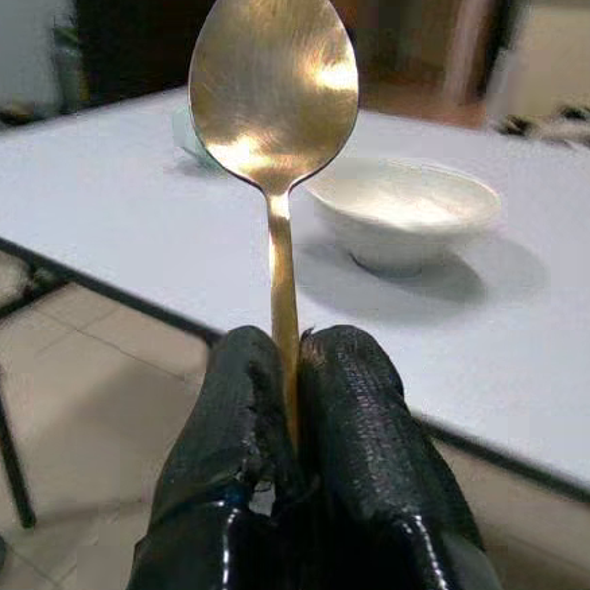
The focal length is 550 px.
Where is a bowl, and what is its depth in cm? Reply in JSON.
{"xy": [394, 210], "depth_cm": 45.1}
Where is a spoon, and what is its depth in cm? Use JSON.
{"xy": [274, 66], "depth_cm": 12.6}
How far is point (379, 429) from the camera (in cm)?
6.5
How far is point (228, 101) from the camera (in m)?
0.125
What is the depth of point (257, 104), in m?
0.125
